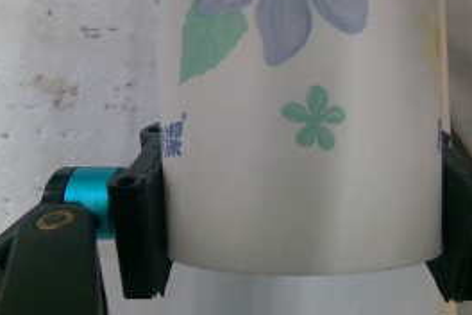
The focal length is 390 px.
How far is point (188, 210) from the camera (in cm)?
6.1
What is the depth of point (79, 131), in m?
0.170
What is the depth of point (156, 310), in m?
0.163
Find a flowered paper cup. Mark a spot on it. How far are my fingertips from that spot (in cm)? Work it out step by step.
Where the fingertips would meet: at (291, 164), depth ≈ 11.2 cm
Flowered paper cup: at (299, 17), depth ≈ 5.4 cm
Ahead = object depth - fingertip depth = 5.4 - 11.2 = -5.8 cm
Right of the fingertips ≈ -0.4 cm
Down from the fingertips ≈ -2.4 cm
Total distance = sqrt(ahead^2 + right^2 + down^2) = sqrt((-5.8)^2 + (-0.4)^2 + (-2.4)^2) = 6.3 cm
